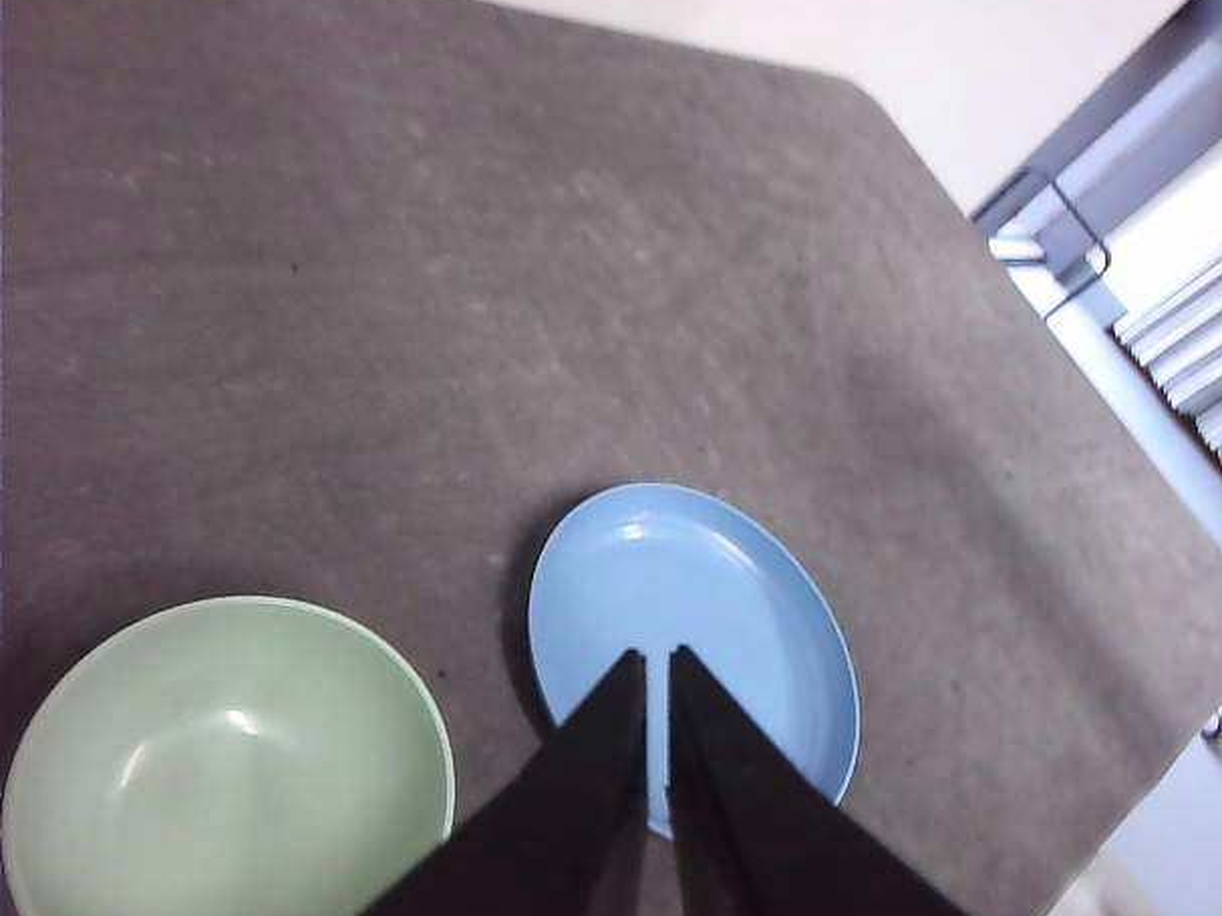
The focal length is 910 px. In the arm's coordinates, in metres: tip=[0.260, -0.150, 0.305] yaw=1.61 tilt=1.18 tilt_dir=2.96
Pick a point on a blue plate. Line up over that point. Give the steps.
Blue plate: pixel (651, 566)
Going straight down, the gripper lands: below the image
Error right in the image ~ 0.139 m
Error up in the image ~ 0.248 m
Image right, in the arm's axes = (cos(yaw), sin(yaw)) = (cos(1.61), sin(1.61)) = (-0.039, 0.999)
Image up, in the arm's axes = (-sin(yaw), cos(yaw)) = (-0.999, -0.039)
Move = error right * image right + error up * image up = 0.139 * (-0.039, 0.999) + 0.248 * (-0.999, -0.039) = (-0.253, 0.129) m
Target = tip + move = (0.260, -0.150) + (-0.253, 0.129) = (0.007, -0.021) m
Length of the move = sqrt((-0.253)**2 + 0.129**2) = 0.284 m
Lined up before moving (within 0.02 m)? 0.284 >= 0.02, so no
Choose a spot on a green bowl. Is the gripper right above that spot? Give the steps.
Green bowl: pixel (234, 768)
Going straight down, the gripper lands: below the image
Error right in the image ~ -0.037 m
Error up in the image ~ 0.095 m
Image right, in the arm's axes = (cos(yaw), sin(yaw)) = (cos(1.61), sin(1.61)) = (-0.039, 0.999)
Image up, in the arm's axes = (-sin(yaw), cos(yaw)) = (-0.999, -0.039)
Move = error right * image right + error up * image up = -0.037 * (-0.039, 0.999) + 0.095 * (-0.999, -0.039) = (-0.093, -0.041) m
Target = tip + move = (0.260, -0.150) + (-0.093, -0.041) = (0.167, -0.191) m
Length of the move = sqrt((-0.093)**2 + (-0.041)**2) = 0.102 m
Lined up (within 0.02 m)? 0.102 >= 0.02, so no
